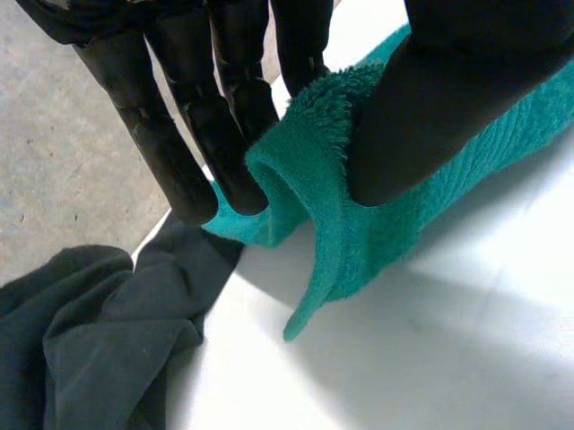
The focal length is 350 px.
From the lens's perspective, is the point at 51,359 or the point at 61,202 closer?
the point at 51,359

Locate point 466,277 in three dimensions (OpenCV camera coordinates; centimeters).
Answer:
(8.3, 2.8, 16.3)

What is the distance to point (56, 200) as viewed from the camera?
514 mm

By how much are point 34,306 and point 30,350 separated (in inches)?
1.48

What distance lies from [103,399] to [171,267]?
0.114 meters

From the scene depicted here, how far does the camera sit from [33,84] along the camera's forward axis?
489 mm

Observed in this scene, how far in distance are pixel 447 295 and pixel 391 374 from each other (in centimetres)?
4.5

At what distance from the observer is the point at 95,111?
532 millimetres

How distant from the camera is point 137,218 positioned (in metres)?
0.576

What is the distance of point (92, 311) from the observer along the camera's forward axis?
0.266 meters

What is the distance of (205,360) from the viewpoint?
230mm

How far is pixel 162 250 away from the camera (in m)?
0.308

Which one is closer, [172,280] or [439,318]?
[439,318]

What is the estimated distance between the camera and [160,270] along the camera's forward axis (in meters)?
0.273

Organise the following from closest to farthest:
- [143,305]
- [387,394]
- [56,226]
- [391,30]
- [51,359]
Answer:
[387,394], [51,359], [143,305], [391,30], [56,226]

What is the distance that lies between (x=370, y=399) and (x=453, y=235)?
0.091 m

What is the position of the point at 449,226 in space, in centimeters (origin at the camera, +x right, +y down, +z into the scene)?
(8.6, 0.4, 18.7)
